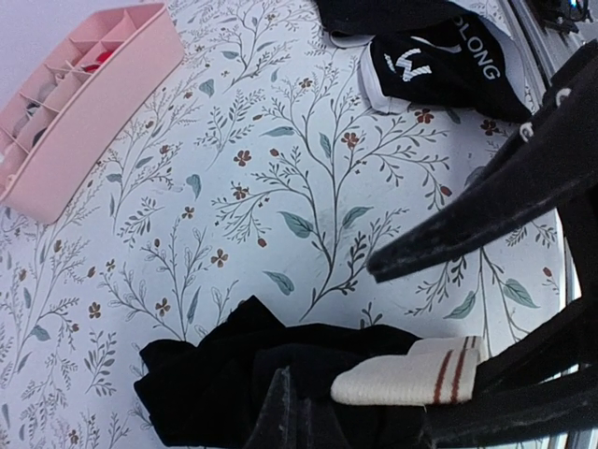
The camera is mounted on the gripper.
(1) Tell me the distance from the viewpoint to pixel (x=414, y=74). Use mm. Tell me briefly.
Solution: Pixel (x=414, y=74) has a depth from the camera of 252mm.
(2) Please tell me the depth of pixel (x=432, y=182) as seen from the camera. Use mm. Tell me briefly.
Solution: Seen from the camera, pixel (x=432, y=182) lies at a depth of 235mm.
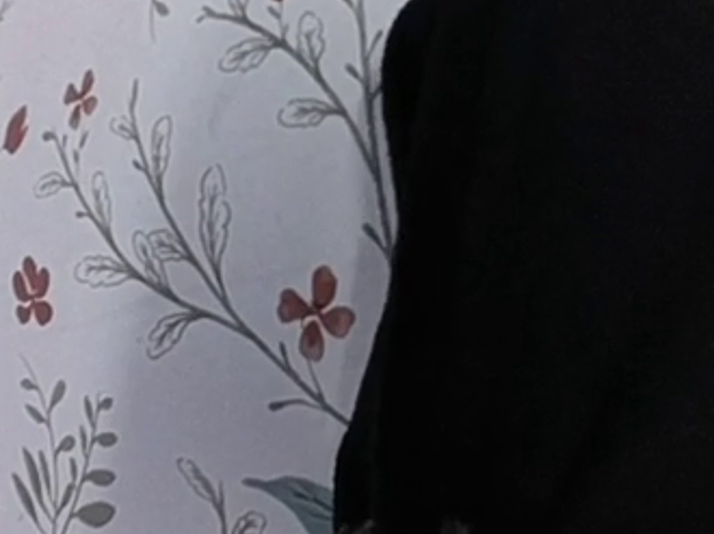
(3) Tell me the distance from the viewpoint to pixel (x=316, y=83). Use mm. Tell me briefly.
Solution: Pixel (x=316, y=83) has a depth from the camera of 117mm.
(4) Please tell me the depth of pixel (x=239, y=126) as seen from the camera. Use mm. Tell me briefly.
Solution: Seen from the camera, pixel (x=239, y=126) lies at a depth of 126mm.
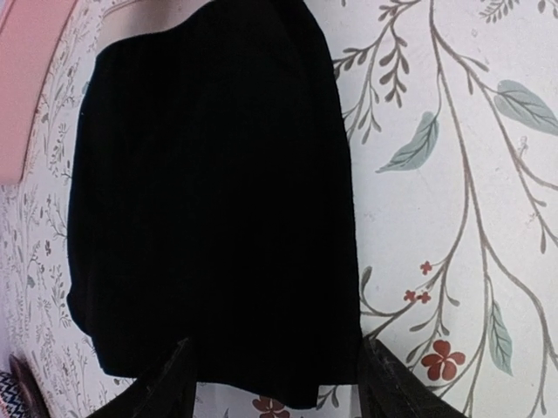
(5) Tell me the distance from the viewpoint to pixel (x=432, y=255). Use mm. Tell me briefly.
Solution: Pixel (x=432, y=255) has a depth from the camera of 89mm.
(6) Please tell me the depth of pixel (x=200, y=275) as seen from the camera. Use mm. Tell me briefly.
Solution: Seen from the camera, pixel (x=200, y=275) lies at a depth of 120mm.
